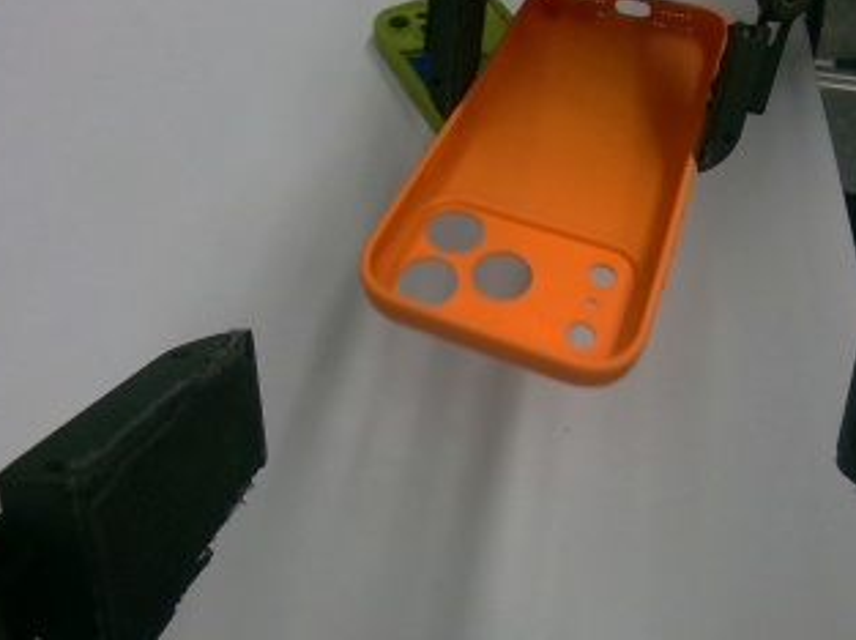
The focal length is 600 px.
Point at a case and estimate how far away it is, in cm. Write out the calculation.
Position in the image: (553, 190)
Opposite edges: (444, 130), (685, 211)
Span in pixels = sqrt((685 - 444)**2 + (211 - 130)**2) = 254 px
Actual span ~ 7.5 cm
Distance = focal length * actual span / span in pixels = 600 * 7.5 / 254 = 17.7 cm
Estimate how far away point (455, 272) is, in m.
0.162
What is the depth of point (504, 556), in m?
0.211
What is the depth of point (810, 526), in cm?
22.1
